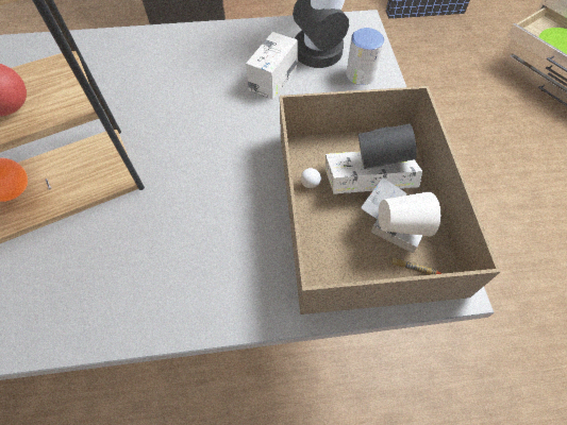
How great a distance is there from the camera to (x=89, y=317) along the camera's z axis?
700mm

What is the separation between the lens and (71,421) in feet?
4.262

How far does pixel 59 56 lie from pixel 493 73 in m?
2.069

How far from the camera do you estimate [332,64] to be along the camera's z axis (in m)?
1.006

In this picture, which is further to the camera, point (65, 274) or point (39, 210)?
point (39, 210)

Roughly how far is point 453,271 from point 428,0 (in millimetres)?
2054

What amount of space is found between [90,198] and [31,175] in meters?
0.143

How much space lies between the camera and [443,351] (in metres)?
1.388

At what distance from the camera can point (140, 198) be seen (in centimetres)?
82.0

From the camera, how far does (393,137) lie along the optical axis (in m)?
0.719

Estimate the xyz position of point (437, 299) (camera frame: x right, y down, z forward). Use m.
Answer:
(0.266, 0.148, 0.696)

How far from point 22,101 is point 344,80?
672 millimetres

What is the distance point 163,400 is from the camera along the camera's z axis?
4.348 feet

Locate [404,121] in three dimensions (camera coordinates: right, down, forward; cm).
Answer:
(26.7, -20.0, 88.4)

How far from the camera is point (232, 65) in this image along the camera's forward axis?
1.017 meters

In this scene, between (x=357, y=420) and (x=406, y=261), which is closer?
(x=406, y=261)
